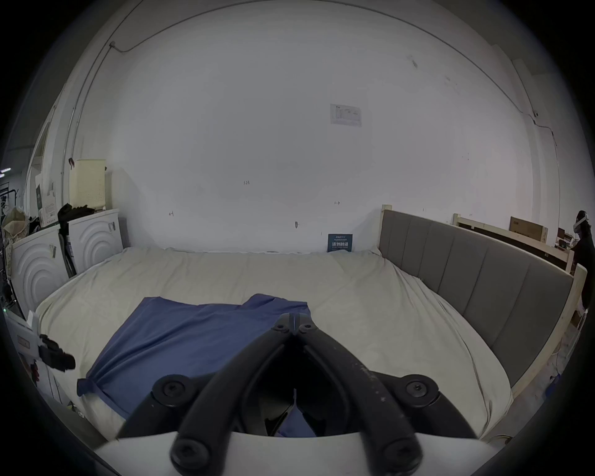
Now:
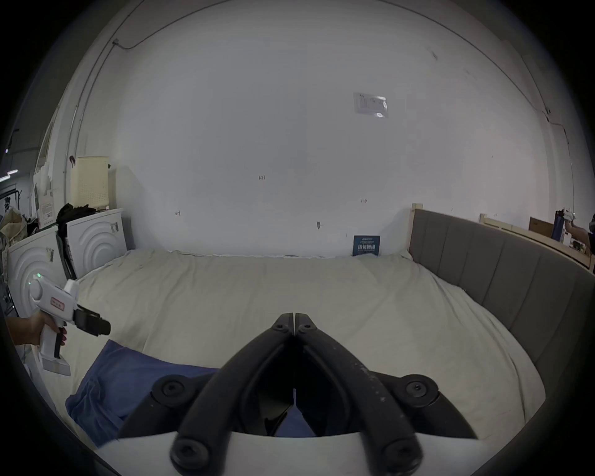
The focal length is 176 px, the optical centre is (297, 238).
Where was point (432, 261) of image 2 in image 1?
[396, 256]
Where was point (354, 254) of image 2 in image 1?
[329, 250]
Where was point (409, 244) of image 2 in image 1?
[379, 241]
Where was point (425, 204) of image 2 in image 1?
[394, 205]
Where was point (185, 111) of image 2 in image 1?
[178, 120]
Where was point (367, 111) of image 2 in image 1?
[342, 121]
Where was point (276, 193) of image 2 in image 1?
[259, 197]
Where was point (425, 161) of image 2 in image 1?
[397, 166]
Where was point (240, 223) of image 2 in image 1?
[227, 223]
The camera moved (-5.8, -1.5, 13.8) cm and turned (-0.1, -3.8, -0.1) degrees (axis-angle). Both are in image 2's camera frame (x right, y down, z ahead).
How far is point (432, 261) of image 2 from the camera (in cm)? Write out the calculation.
In image 1: (396, 256)
Lens distortion: too large to triangulate
Depth ≈ 69.8 cm
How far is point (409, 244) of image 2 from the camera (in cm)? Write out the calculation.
In image 1: (379, 241)
Lens distortion: too large to triangulate
Depth ≈ 95.0 cm
